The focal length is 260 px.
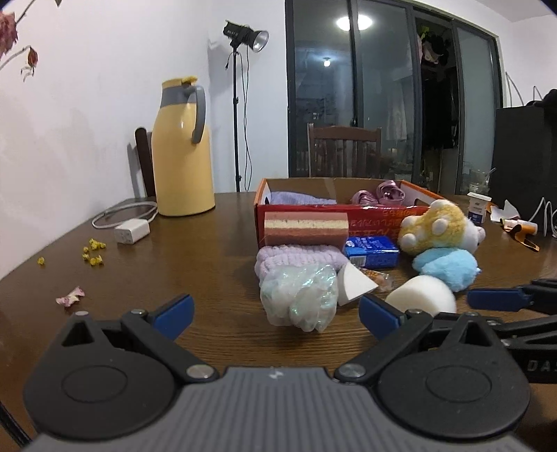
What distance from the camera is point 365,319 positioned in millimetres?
127

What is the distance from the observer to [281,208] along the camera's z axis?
13.42 inches

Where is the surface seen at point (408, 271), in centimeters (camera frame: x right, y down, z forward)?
(17.3, 5.1, 30.8)

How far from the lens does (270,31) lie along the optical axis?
1615mm

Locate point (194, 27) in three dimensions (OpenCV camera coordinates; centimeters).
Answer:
(-53.3, -132.3, 122.2)

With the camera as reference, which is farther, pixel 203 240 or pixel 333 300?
pixel 203 240

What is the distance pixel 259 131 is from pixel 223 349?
1.925 metres

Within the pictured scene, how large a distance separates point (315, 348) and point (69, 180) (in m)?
0.657

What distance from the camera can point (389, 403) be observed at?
1.75 inches

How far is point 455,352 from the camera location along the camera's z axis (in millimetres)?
57

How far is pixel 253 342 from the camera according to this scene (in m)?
0.208

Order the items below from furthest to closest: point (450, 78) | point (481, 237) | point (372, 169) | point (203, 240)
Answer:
point (450, 78), point (372, 169), point (203, 240), point (481, 237)

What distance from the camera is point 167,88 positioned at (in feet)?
1.550

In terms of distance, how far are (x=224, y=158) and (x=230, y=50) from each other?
2.933 feet

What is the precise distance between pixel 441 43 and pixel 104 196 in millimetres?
3493

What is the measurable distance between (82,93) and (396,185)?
0.843 metres

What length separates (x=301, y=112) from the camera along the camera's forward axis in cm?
198.4

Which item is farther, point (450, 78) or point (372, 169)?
point (450, 78)

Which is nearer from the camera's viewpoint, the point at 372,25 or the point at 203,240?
the point at 203,240

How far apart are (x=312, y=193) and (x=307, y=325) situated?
0.400 m

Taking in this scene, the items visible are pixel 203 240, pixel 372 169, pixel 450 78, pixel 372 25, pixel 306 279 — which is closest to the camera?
pixel 306 279

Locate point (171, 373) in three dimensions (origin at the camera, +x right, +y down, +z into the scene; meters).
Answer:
(-0.027, 0.036, 0.056)

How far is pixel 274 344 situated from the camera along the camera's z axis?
0.208 meters
